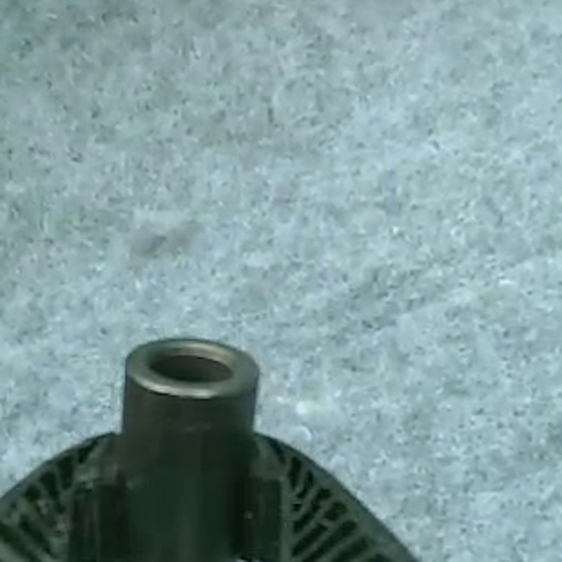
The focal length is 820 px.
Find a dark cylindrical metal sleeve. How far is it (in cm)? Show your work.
Pixel: (189, 390)
Opposite edges: (121, 469), (243, 484)
Apparent span = √((243 - 121)² + (484 - 469)²) = 123 px
Real span ≈ 1.7 cm
Distance from the camera = focal length · real span / apparent span = 820 · 1.7 / 123 = 11.3 cm
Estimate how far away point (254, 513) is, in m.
0.12
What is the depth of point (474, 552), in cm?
17.6
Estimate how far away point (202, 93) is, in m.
0.21
